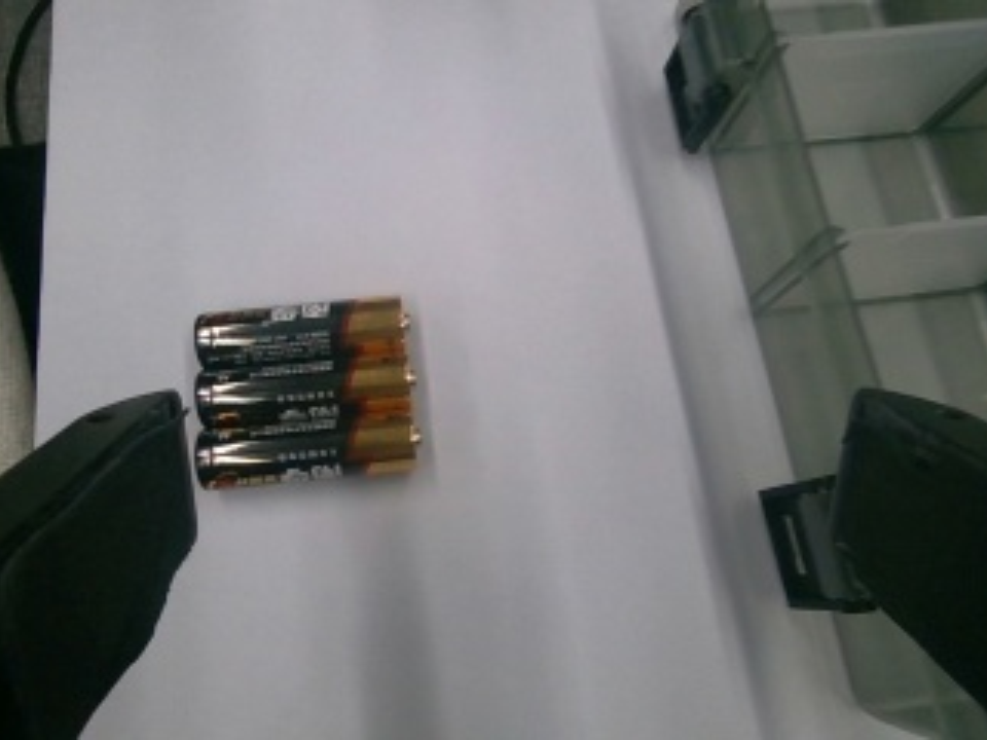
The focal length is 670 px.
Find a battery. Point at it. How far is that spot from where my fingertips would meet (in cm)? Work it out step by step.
Where the fingertips would meet: at (504, 421), depth ≈ 11.2 cm
Battery: at (306, 331), depth ≈ 15.5 cm
Forward = object depth - fingertip depth = 15.5 - 11.2 = 4.3 cm
Right of the fingertips ≈ -4.2 cm
Down from the fingertips ≈ -1.8 cm
Total distance = sqrt(forward^2 + right^2 + down^2) = sqrt(4.3^2 + (-4.2)^2 + (-1.8)^2) = 6.3 cm
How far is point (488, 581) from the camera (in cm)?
15.4
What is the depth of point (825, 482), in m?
0.135
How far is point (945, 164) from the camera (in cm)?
18.1
